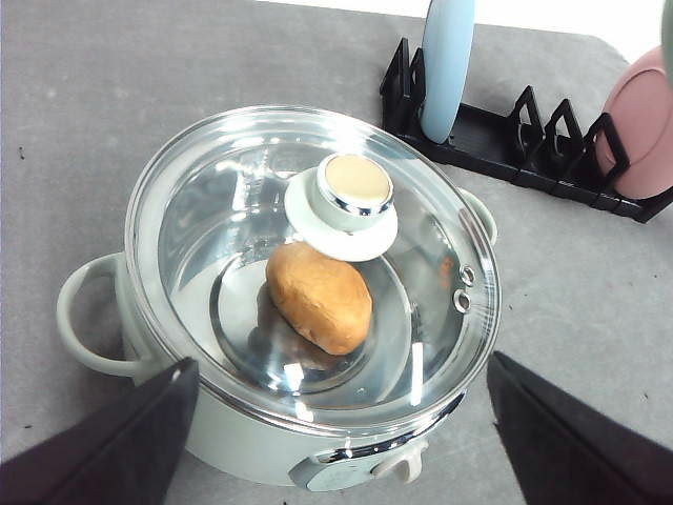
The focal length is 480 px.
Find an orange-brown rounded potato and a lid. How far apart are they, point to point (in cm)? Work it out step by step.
Orange-brown rounded potato: pixel (319, 291), depth ≈ 33.3 cm
Lid: pixel (206, 221), depth ≈ 35.7 cm
Offset in the image plane ≈ 9.9 cm
Depth offset = 35.7 - 33.3 = 2.4 cm
Distance = sqrt(offset in the image plane^2 + depth offset^2) = sqrt(9.9^2 + 2.4^2) = 10.2 cm
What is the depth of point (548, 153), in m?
0.67
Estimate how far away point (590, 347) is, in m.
0.52
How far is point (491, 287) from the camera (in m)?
0.33
